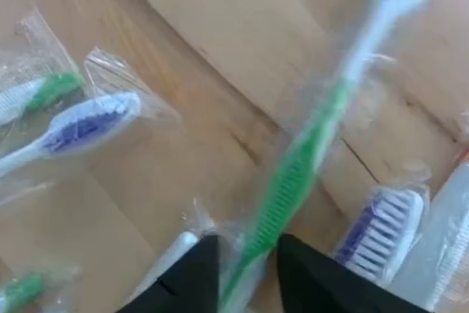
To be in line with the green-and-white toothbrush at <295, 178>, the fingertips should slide 1 cm to the right.
